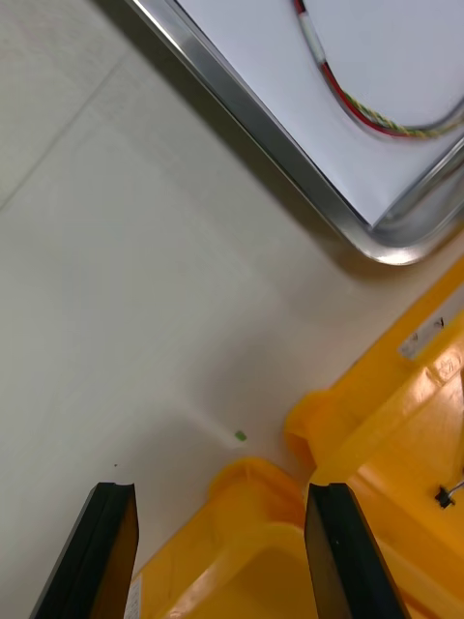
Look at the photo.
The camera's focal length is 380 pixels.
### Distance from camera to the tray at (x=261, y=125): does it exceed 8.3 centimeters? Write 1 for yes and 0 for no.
1

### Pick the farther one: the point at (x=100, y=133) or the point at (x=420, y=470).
point at (x=420, y=470)

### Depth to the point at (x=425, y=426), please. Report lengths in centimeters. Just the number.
25.8

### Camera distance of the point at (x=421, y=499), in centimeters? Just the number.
27.3

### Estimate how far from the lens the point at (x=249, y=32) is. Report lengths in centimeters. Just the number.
19.0

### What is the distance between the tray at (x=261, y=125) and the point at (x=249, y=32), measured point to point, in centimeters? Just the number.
5.3

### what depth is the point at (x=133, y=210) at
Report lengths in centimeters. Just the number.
20.4

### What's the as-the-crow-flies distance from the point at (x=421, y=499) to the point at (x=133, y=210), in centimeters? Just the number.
27.8

